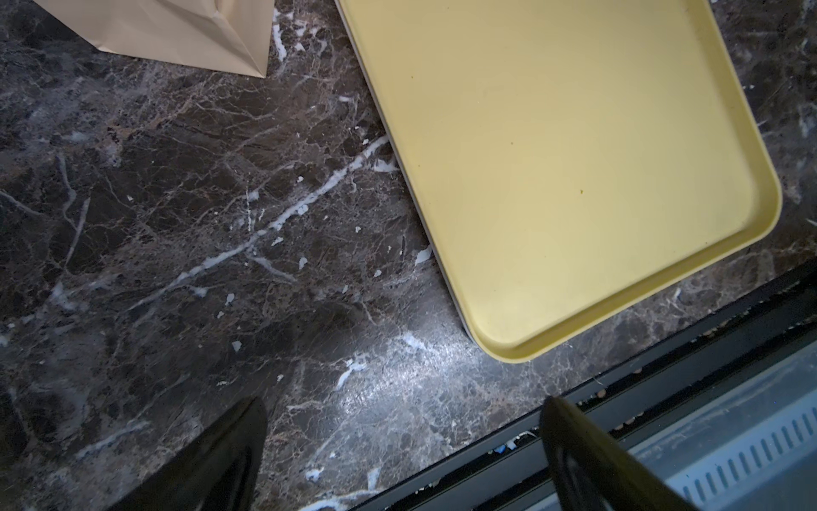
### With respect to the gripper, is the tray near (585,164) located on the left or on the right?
right

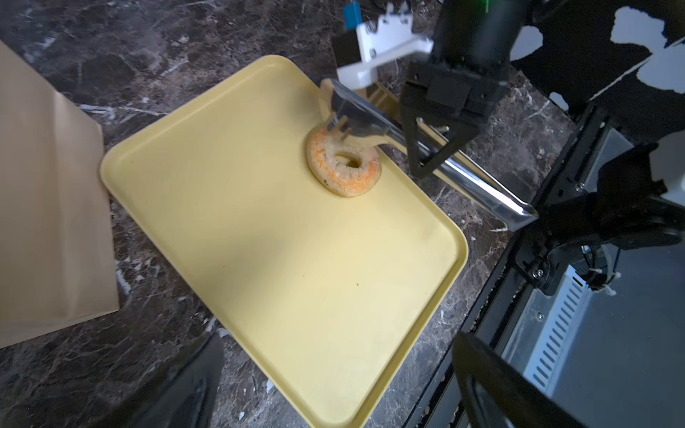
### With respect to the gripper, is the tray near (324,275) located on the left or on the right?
left

